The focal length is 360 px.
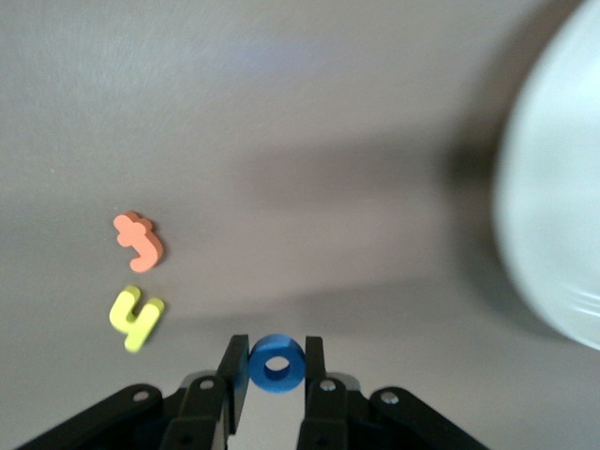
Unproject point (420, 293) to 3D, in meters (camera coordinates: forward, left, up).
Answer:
(0.199, -0.065, -0.037)

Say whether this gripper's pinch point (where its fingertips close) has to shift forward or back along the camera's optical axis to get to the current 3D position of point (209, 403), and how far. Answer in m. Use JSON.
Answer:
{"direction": "back", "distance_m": 0.055}

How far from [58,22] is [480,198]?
0.700 feet

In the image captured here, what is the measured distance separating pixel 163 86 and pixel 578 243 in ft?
0.722

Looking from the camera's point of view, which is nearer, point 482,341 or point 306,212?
point 306,212

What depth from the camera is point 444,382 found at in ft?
0.711

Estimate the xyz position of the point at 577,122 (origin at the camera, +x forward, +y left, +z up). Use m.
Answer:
(0.167, -0.128, 0.048)

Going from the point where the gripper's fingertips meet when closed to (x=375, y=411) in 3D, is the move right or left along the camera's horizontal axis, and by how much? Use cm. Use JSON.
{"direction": "right", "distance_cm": 3.2}

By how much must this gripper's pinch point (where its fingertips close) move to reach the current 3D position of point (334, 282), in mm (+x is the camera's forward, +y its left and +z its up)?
(33, -28, 29)

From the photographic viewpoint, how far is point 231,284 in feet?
0.649

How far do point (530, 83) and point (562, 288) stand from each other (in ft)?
0.353

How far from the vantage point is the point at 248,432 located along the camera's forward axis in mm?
229

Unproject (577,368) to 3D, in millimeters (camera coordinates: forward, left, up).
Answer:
(214, -164, -85)

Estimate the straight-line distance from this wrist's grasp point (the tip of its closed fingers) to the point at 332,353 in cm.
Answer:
5.7

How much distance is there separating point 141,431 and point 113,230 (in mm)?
116

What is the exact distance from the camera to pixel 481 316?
0.665ft

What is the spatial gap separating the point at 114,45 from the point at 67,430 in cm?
15.3

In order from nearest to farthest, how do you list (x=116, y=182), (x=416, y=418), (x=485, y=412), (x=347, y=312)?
(x=416, y=418) < (x=116, y=182) < (x=347, y=312) < (x=485, y=412)

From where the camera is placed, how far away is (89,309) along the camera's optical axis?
0.203 m

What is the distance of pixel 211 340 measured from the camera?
0.209 m

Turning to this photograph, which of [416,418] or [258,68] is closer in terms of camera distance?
[416,418]

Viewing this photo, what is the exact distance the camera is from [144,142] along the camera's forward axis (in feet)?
0.575

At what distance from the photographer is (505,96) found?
0.167 meters

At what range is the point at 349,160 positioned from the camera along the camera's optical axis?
0.177 m

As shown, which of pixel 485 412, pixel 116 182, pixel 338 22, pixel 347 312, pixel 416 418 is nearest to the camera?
pixel 416 418

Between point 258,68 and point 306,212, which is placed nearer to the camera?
point 258,68

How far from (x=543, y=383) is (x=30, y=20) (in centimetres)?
33.0
